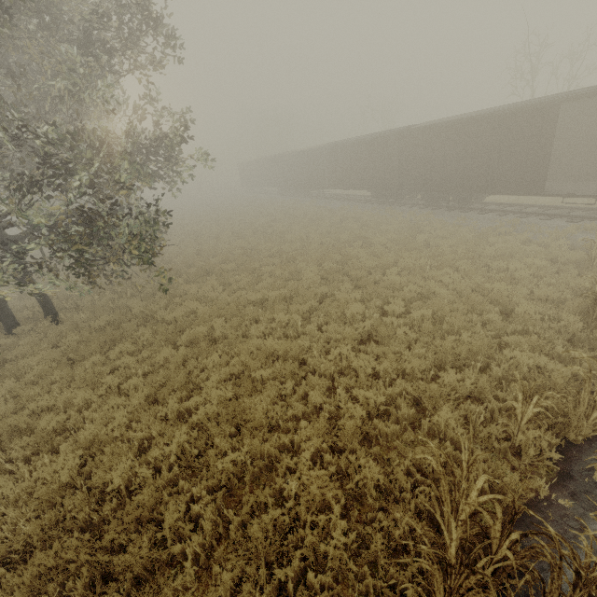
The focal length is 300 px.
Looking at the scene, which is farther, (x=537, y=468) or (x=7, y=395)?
(x=7, y=395)

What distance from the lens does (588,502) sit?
4.19m

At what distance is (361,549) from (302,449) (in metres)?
1.62

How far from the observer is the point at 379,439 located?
5.50 metres

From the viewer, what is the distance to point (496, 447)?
4.77 meters

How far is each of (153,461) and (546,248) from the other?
14.5 m

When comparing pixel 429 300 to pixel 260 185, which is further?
pixel 260 185

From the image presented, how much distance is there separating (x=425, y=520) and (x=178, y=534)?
137 inches

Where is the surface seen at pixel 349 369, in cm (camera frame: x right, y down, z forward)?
(122, 171, 714)

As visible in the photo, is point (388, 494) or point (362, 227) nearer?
point (388, 494)

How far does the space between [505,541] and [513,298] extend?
720 cm

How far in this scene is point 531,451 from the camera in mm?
4371

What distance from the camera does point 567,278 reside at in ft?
29.2

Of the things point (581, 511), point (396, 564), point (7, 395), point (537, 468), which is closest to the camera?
point (396, 564)

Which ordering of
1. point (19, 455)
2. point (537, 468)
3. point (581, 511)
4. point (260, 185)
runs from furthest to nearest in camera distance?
point (260, 185)
point (19, 455)
point (537, 468)
point (581, 511)

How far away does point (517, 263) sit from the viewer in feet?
33.4

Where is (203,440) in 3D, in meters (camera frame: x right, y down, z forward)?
(-1.81, 2.72, 5.71)

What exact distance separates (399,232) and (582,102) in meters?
9.46

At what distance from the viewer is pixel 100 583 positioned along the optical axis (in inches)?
147

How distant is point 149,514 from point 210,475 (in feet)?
3.36

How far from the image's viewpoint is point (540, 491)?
4.32 m
